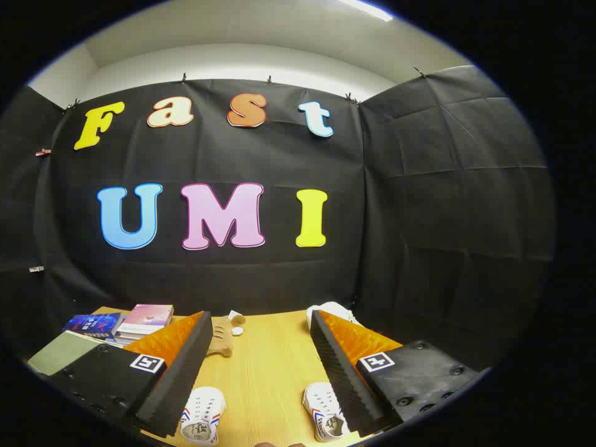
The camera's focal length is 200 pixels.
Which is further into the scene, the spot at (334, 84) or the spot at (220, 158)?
The spot at (334, 84).
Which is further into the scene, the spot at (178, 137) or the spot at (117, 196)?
The spot at (178, 137).
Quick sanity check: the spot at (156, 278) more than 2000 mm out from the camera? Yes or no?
No.
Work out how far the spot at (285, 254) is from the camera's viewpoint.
924 mm.
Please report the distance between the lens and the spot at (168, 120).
717 mm.
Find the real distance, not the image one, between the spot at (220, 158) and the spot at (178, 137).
245 mm.
